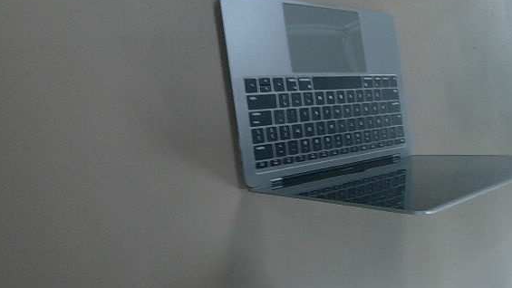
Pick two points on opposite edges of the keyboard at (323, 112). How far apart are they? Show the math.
Physical size ≈ 10.0 cm
Edge pixels: (319, 77), (330, 157)
Apparent size = √((330 - 319)² + (157 - 77)²) = 81 px
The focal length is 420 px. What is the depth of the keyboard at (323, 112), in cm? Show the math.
Depth = focal length · physical size / apparent size = 420 · 10.0 / 81 = 51.9 cm
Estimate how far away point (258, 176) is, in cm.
45.5
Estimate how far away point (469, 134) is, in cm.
75.8
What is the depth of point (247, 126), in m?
0.451
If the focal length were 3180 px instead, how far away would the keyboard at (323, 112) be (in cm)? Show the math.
Depth = focal length · physical size / apparent size = 3180 · 10.0 / 81 = 392.6 cm
